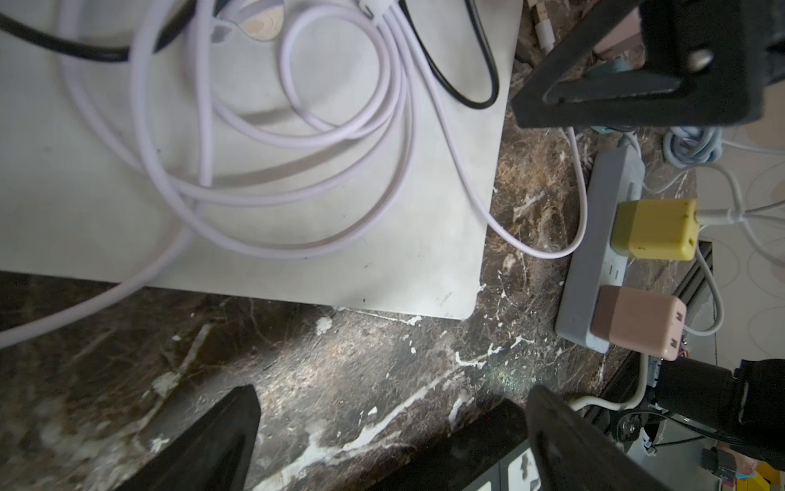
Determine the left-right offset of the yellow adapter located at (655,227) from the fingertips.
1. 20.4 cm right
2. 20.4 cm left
1
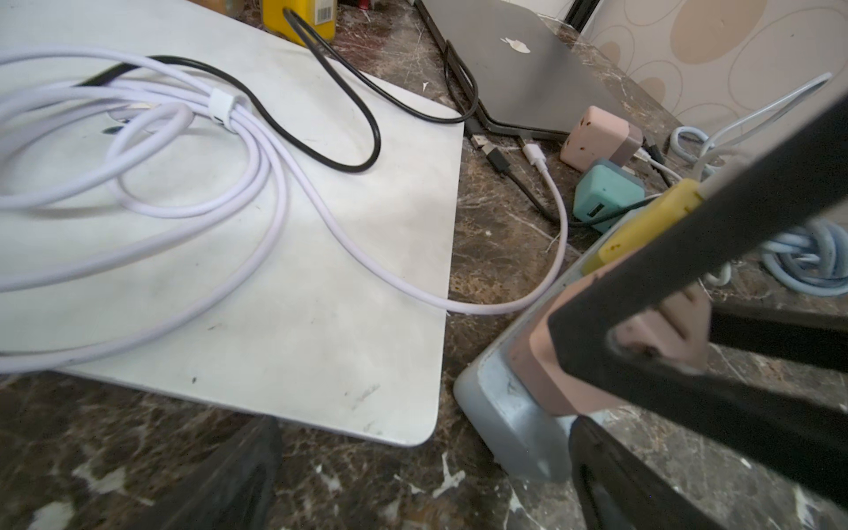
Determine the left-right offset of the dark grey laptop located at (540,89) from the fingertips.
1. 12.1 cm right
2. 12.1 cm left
1
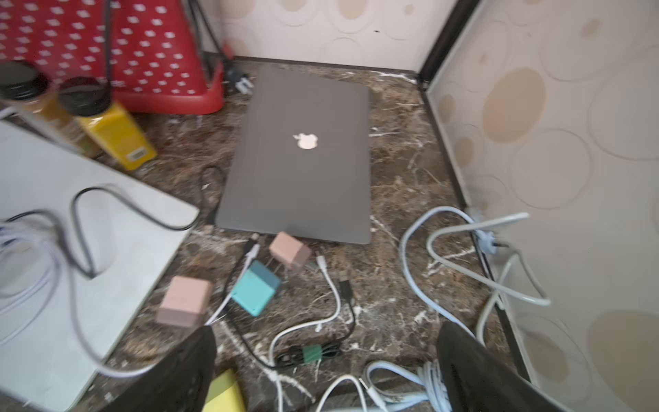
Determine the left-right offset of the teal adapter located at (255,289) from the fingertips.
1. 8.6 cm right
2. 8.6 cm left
2
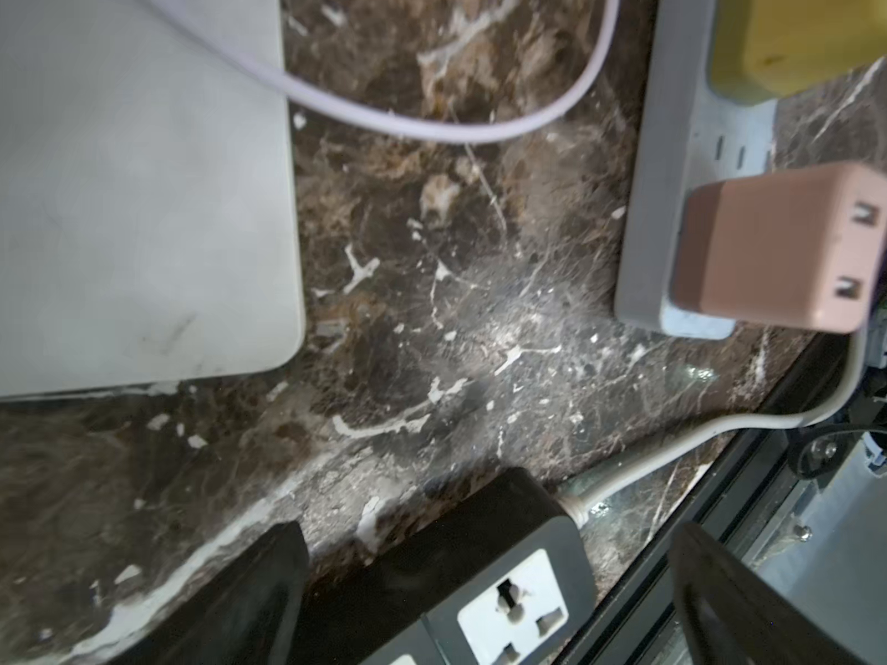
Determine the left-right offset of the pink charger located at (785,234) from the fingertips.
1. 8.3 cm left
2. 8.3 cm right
2
